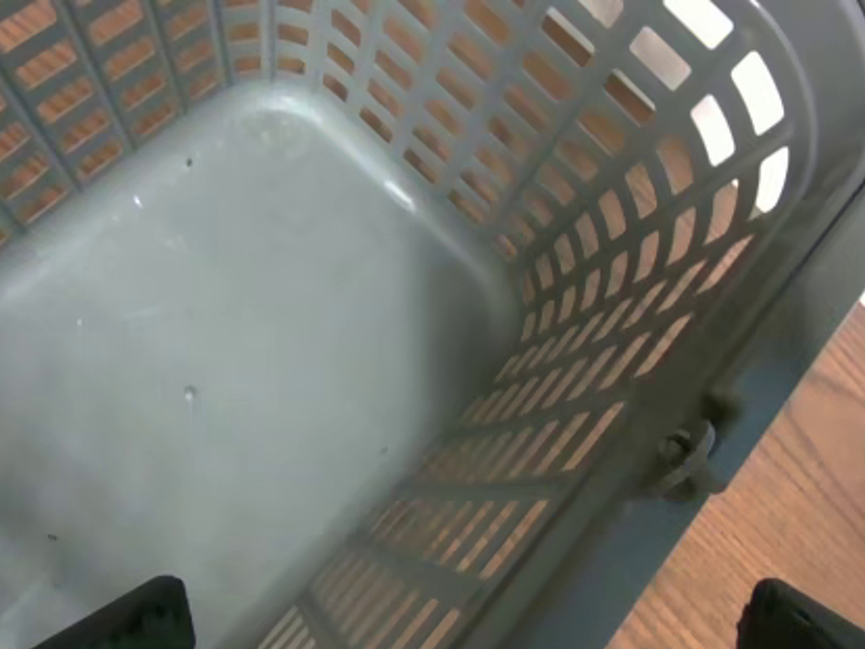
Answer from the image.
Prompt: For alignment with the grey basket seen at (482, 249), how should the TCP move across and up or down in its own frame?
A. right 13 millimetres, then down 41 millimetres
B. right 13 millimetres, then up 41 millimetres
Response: A

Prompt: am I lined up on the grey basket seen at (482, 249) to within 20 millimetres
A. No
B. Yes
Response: A

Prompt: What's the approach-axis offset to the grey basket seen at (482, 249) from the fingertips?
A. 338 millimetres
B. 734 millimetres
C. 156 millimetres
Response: A

